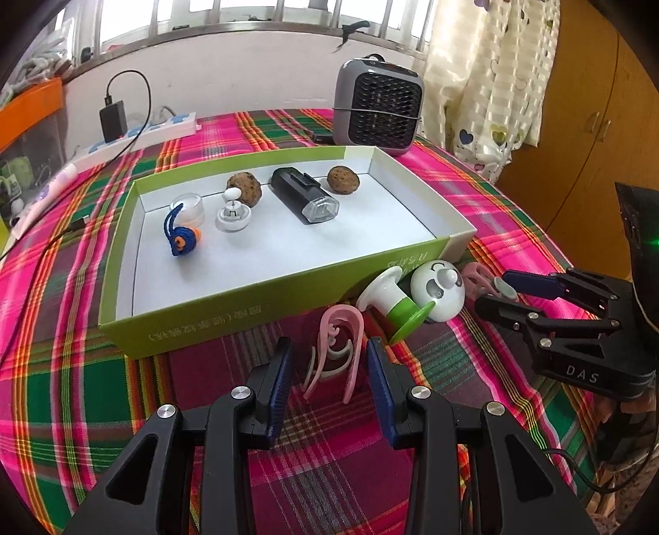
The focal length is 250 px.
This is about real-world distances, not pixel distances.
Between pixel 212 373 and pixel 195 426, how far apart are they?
0.173 feet

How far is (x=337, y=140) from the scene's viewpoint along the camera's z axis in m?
0.291

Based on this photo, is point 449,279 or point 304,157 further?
point 304,157

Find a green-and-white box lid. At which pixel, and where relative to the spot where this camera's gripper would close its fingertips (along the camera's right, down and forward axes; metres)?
(231, 304), offset (-0.044, -0.024, -0.023)

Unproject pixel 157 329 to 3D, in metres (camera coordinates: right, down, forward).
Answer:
(-0.079, 0.022, 0.096)

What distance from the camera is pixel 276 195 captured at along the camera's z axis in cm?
21.1

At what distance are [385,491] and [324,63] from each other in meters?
0.709

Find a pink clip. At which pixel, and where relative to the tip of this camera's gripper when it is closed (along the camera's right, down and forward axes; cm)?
(336, 350), offset (0.4, 0.1, -0.4)

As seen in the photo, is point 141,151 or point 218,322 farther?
point 141,151

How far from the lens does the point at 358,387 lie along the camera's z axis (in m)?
0.119

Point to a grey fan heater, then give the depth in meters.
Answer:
[379, 111], 0.254 meters

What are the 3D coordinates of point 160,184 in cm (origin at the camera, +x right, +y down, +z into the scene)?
(-14.3, -8.1, 16.9)

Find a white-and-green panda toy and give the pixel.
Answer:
[416,294]

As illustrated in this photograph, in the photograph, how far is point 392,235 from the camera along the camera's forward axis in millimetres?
198

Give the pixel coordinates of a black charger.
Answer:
(113, 119)

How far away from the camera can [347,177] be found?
0.211 m

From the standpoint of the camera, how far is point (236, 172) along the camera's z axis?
0.198 m

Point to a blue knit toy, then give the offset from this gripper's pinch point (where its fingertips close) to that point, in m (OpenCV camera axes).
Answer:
[181, 240], offset (-0.095, -0.060, 0.012)

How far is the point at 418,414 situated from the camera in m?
0.071

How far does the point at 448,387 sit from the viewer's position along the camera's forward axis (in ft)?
0.405

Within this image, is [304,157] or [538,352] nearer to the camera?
[538,352]

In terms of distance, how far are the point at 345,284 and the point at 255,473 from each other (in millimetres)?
106

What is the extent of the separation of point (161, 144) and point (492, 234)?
1.551ft
